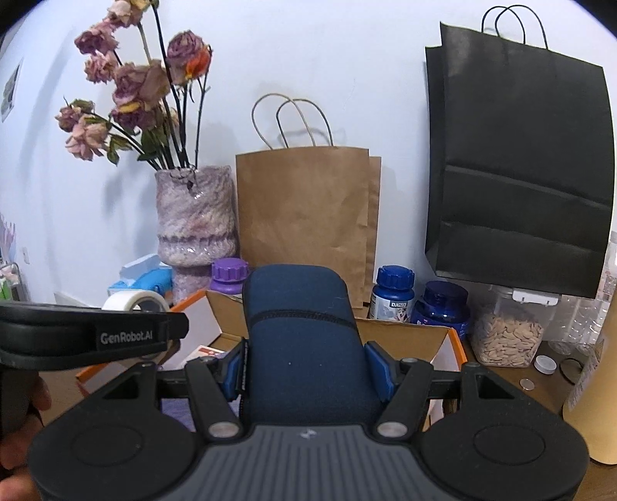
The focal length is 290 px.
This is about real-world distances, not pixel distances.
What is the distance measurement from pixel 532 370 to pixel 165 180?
0.60 metres

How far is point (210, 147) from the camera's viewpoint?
456 mm

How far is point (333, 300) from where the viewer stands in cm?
15.3

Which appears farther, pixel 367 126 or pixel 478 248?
pixel 367 126

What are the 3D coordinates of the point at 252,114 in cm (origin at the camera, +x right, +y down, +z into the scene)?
(-9.6, -27.3, 41.6)

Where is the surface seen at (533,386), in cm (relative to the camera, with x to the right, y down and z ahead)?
(30.0, 14.6, 27.6)

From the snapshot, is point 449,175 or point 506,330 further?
point 506,330

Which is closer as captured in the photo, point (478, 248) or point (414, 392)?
point (414, 392)

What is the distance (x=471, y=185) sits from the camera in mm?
268

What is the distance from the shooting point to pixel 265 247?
413 mm

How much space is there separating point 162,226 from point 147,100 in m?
0.19

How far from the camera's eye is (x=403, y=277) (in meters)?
0.38

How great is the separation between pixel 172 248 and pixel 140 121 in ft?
0.63

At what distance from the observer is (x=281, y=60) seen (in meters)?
0.37

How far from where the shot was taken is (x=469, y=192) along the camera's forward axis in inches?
10.65

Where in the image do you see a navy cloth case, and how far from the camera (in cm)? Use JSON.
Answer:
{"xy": [309, 347], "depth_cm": 12.1}

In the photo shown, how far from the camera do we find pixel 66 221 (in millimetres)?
668

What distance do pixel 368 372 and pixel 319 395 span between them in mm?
27
